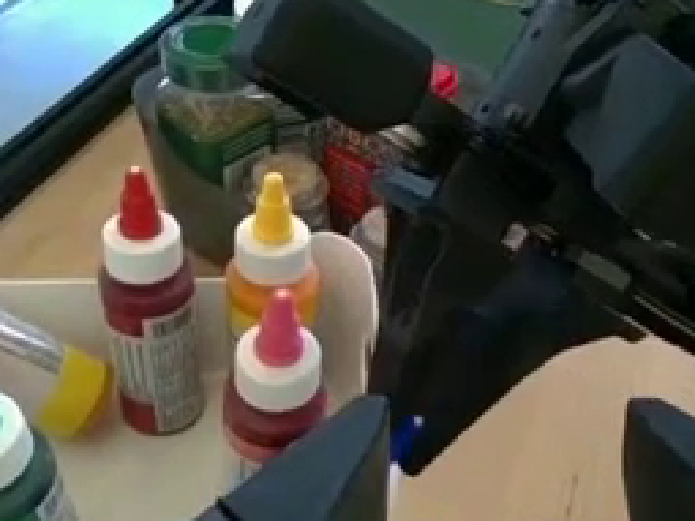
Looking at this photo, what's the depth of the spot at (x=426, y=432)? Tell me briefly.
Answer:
25.2 cm or so.
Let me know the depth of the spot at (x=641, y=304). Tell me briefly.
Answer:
I'd say 25.1 cm.
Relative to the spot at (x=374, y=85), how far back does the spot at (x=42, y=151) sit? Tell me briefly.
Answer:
By about 28.6 cm.
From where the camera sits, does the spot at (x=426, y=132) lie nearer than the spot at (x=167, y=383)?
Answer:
yes
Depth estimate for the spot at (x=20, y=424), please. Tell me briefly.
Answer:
Around 26.7 cm.
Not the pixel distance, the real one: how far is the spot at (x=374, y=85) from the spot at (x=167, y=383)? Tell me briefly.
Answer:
Estimated: 19.1 cm.
